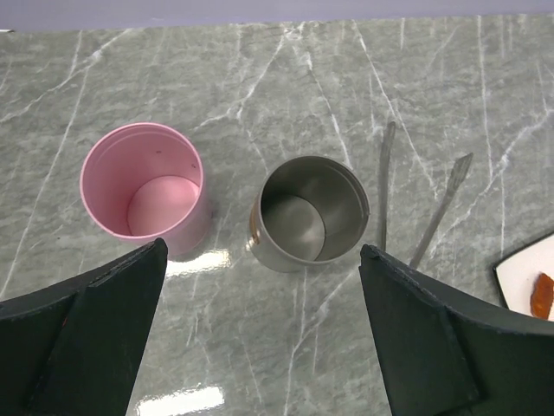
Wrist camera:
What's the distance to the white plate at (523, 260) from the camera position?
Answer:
0.486 metres
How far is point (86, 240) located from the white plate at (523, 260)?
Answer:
0.601 metres
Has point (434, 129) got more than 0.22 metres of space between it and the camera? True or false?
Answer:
True
